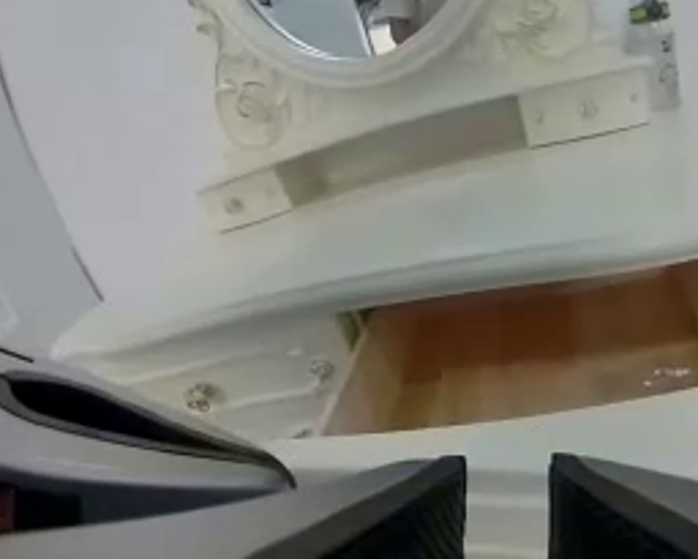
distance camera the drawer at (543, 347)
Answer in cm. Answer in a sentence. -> Seen from the camera, the drawer at (543, 347) lies at a depth of 35.7 centimeters.
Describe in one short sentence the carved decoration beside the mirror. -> Raised, flower-like carvings with curling edges decorate the white surface.
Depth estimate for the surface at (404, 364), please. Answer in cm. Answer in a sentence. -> The surface at (404, 364) appears at a camera distance of 42.3 centimeters.
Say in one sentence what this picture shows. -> A gripper is in front of a white dressing table with a mirror on top and a wide drawer pulled open, showing its brown wooden interior.
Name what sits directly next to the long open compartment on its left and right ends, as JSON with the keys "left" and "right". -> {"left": "small white drawer", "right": "small white drawer"}
